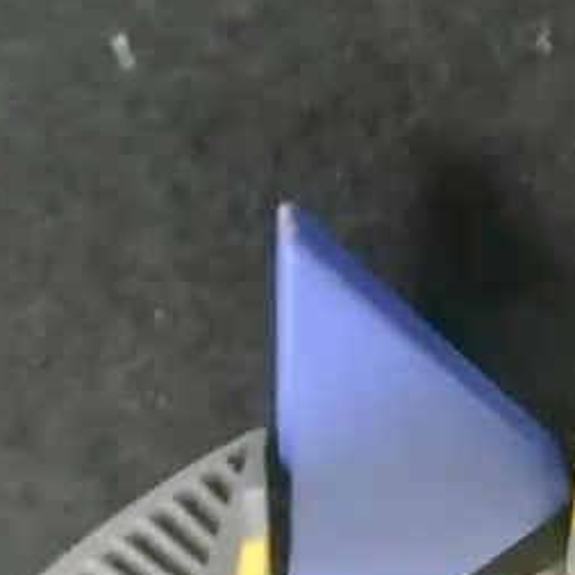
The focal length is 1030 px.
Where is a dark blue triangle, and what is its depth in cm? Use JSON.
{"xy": [369, 371], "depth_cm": 12.1}
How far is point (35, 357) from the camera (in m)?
0.14
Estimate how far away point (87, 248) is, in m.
0.13
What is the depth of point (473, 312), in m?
0.13
